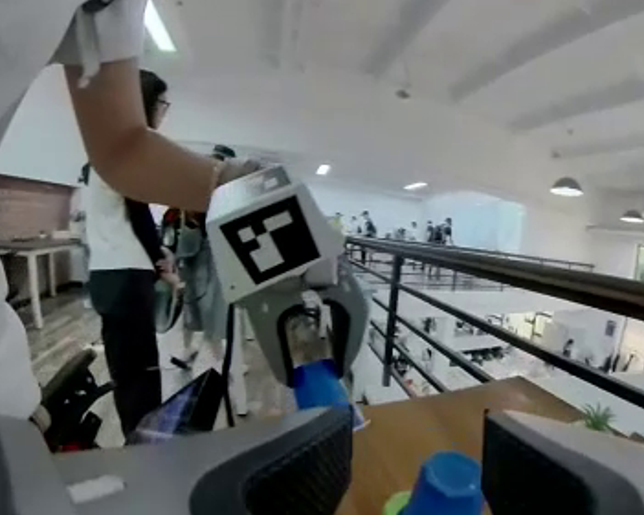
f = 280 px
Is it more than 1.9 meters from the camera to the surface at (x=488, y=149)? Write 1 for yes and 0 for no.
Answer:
1
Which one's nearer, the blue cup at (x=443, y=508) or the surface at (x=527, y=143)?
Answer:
The blue cup at (x=443, y=508)
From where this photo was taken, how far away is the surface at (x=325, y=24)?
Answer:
2.90 meters
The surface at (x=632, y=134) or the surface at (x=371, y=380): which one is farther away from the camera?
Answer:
The surface at (x=632, y=134)
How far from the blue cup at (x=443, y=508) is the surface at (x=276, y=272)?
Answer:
0.20 meters
